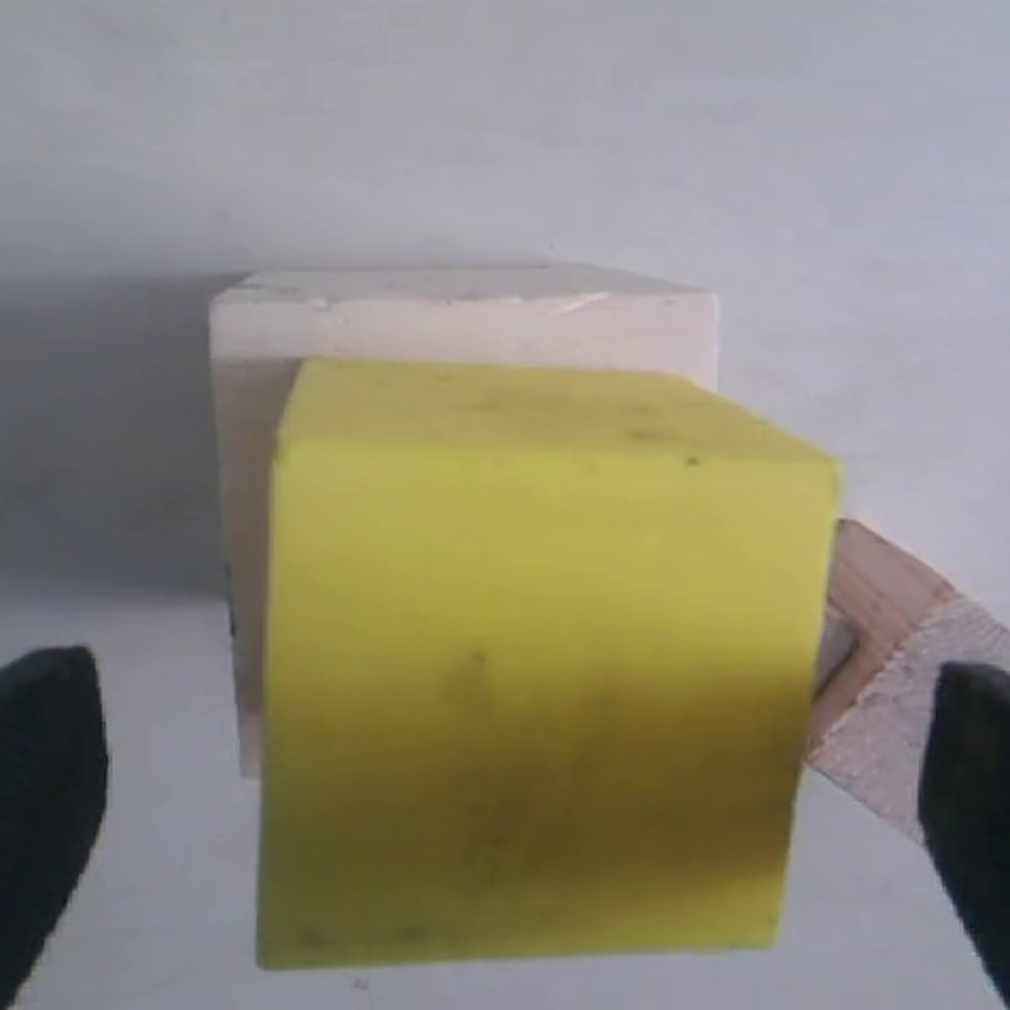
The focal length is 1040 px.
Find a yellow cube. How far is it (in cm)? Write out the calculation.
Position in the image: (548, 595)
Edges: (268, 662), (811, 681)
Apparent size = √((811 - 268)² + (681 - 662)²) = 543 px
True size ≈ 5.5 cm
Depth = focal length × true size / apparent size = 1040 × 5.5 / 543 = 10.5 cm
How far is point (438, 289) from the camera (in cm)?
17.7
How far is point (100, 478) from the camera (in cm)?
23.6
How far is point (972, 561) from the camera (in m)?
0.270
